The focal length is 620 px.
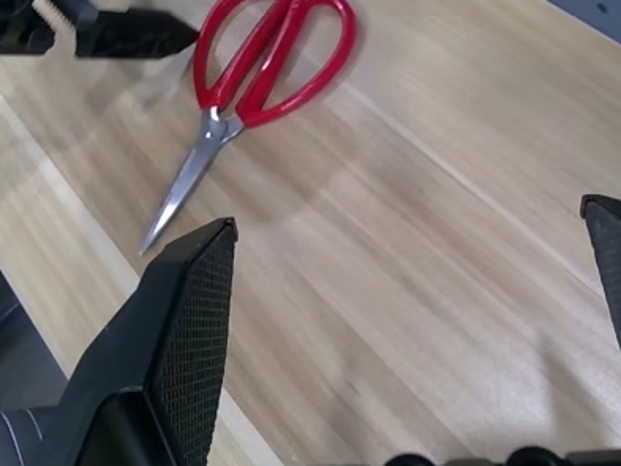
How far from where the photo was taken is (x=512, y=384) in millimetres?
243

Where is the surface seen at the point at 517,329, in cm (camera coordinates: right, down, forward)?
(8.4, 3.9, 24.8)

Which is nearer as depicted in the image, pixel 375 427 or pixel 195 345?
pixel 195 345

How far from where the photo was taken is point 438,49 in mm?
300

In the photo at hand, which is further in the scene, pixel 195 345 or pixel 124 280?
pixel 124 280

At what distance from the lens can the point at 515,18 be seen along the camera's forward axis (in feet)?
0.95

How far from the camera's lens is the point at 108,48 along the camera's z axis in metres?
0.30

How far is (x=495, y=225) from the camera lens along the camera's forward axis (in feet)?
0.87

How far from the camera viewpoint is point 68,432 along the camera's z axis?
0.08m

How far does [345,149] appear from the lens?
0.30m

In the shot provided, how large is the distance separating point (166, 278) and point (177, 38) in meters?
0.26

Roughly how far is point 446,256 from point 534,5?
0.437ft

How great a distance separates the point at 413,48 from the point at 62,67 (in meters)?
0.21

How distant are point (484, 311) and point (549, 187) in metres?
0.06

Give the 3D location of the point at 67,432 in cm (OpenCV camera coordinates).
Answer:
(-2.9, 2.4, 7.9)

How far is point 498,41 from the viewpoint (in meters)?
0.29

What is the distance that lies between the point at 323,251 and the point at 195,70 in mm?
127

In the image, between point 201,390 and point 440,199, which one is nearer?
point 201,390

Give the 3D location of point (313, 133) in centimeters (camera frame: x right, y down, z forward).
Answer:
(0.2, -5.0, 30.9)

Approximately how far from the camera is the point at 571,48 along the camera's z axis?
0.28 meters

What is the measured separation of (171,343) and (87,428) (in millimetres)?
17
